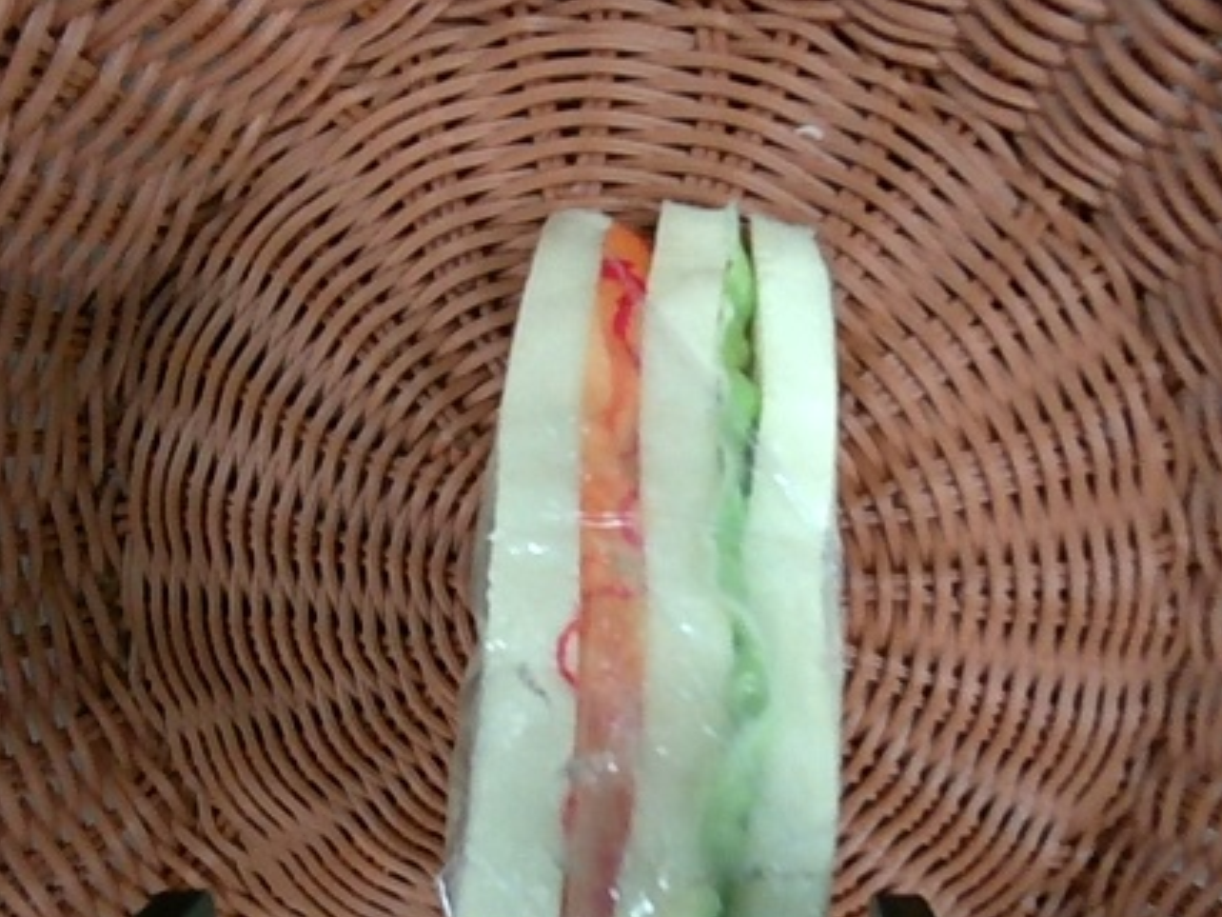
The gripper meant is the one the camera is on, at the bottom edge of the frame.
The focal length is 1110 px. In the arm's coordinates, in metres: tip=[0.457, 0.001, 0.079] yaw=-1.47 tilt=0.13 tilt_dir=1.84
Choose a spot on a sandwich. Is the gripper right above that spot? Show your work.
Sandwich: at (640, 715)
Going straight down, the gripper lands at: (550, 912)
Offset right in the image ~ 0.016 m
Offset up in the image ~ 0.036 m
Image right, in the arm's axes = (cos(yaw), sin(yaw)) = (cos(-1.47), sin(-1.47)) = (0.101, -0.995)
Image up, in the arm's axes = (-sin(yaw), cos(yaw)) = (0.995, 0.101)
Move = offset right * image right + offset up * image up = 0.016 * (0.101, -0.995) + 0.036 * (0.995, 0.101) = (0.037, -0.012) m
New position = tip + move = (0.457, 0.001) + (0.037, -0.012) = (0.494, -0.011) m
Distance to move = sqrt(0.037**2 + (-0.012)**2) = 0.039 m
Lined up (within 0.02 m)? 0.039 >= 0.02, so no
